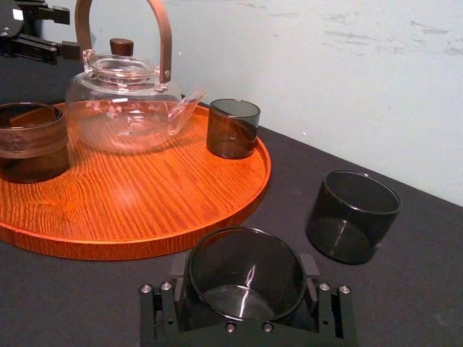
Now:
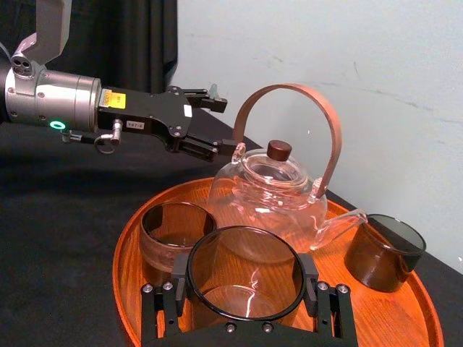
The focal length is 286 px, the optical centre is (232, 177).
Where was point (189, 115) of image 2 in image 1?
[20, 19]
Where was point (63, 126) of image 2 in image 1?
out of view
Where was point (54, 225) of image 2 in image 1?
out of view
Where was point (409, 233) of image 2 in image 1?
[251, 109]
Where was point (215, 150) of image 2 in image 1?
[53, 49]
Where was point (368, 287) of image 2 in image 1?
[224, 157]
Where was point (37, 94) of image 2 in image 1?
out of view
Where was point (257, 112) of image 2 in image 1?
hidden
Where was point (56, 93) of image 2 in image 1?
out of view
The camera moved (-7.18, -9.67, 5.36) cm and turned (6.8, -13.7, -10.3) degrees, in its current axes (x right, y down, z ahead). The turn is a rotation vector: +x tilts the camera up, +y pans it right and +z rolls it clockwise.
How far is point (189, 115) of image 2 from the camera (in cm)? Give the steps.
In image 1: (20, 19)
Lens distortion: small
With the camera's turn undone = (20, 19) rotated by (-6.8, 13.7, 10.3) degrees = (142, 52)
Shift in y = 52 - 115 = -63 px
Pixels from centre = 52 - 177 = -125 px
Depth = (focal length * move down - pixels from centre * move ahead) / shift = (286 * (-9.67) - (-125) * 5.36) / (-63) = (-2765.62 - (-670)) / (-63) = -2095.62 / (-63) = 33.3 cm
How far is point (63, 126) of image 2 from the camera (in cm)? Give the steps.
In image 1: out of view, so can't triangulate
Estimated depth: about 28.9 cm
